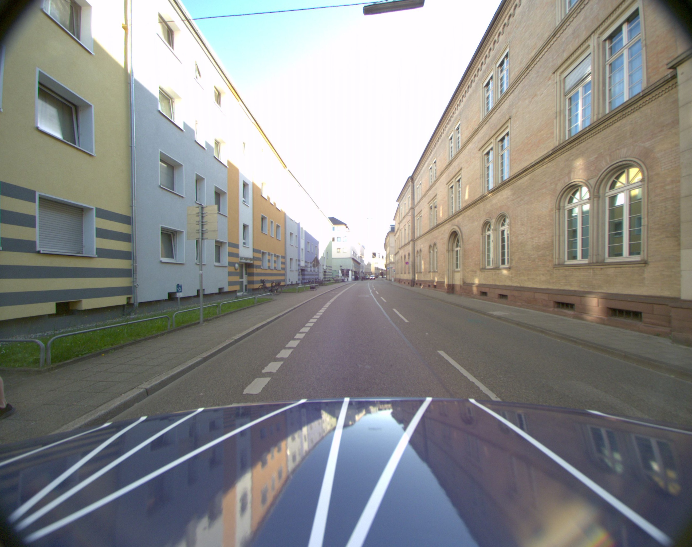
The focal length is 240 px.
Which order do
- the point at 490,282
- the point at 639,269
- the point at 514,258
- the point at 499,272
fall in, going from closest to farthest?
1. the point at 639,269
2. the point at 514,258
3. the point at 499,272
4. the point at 490,282

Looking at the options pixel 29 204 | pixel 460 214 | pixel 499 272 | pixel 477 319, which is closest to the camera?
pixel 29 204

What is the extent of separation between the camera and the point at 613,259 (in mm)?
7131

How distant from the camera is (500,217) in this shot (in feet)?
39.7

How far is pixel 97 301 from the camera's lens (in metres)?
6.77

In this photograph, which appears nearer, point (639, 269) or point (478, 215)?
point (639, 269)

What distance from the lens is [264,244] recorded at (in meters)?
18.8

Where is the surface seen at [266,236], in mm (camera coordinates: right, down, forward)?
(-6377, -3109, 19226)

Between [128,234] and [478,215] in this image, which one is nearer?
[128,234]

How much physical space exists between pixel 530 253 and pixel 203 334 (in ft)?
40.1

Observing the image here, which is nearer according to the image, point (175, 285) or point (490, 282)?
point (175, 285)

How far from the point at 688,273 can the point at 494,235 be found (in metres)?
8.11

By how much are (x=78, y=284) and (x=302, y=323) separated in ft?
19.7

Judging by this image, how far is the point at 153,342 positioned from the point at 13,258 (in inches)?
125

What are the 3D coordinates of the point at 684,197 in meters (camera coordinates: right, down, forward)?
(6.90, -1.61, 4.98)

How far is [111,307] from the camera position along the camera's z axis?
715 cm

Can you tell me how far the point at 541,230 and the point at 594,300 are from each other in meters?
3.32

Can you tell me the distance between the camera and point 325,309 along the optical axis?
1161 cm

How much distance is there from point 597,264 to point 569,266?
1.24 meters

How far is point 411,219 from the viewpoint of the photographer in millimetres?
31572

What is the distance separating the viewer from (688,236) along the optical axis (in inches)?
194

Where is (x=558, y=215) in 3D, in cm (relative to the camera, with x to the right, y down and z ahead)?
(748, -213, 862)

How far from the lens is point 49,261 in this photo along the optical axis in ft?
18.6
